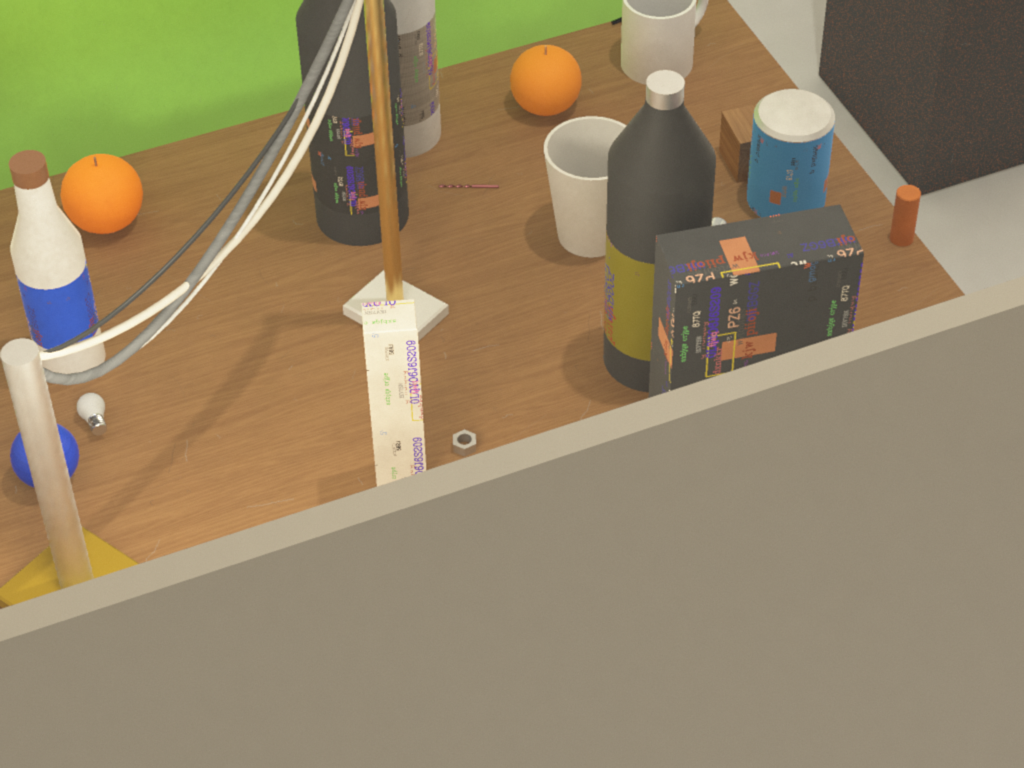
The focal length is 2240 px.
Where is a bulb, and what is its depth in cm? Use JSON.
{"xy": [93, 412], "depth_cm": 192.4}
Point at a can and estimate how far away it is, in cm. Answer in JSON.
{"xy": [790, 153], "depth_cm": 203.3}
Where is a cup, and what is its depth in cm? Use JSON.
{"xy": [581, 181], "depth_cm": 199.3}
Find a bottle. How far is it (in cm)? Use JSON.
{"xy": [51, 268], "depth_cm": 187.6}
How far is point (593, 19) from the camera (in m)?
2.429
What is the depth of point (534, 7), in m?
2.384
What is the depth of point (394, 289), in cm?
199.3
